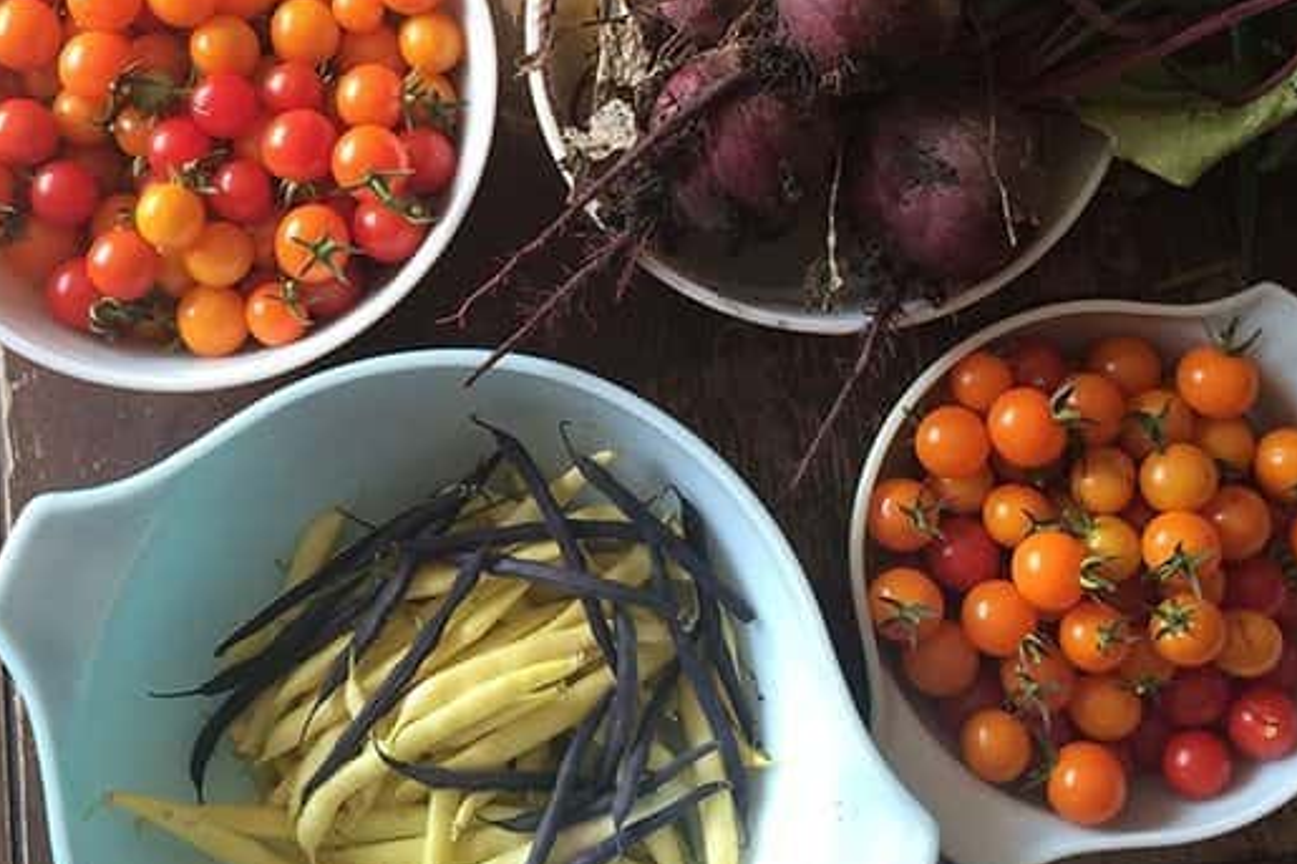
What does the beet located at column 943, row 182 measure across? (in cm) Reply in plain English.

The width across the beet located at column 943, row 182 works out to 6.4 centimeters.

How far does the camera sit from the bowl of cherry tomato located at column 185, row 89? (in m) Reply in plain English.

Along the camera's viewing axis, the bowl of cherry tomato located at column 185, row 89 is 0.904 meters out.

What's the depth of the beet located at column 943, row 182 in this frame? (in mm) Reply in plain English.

Seen from the camera, the beet located at column 943, row 182 lies at a depth of 847 millimeters.

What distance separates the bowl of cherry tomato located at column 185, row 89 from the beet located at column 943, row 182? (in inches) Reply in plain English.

The estimated distance from the beet located at column 943, row 182 to the bowl of cherry tomato located at column 185, row 89 is 10.4 inches.

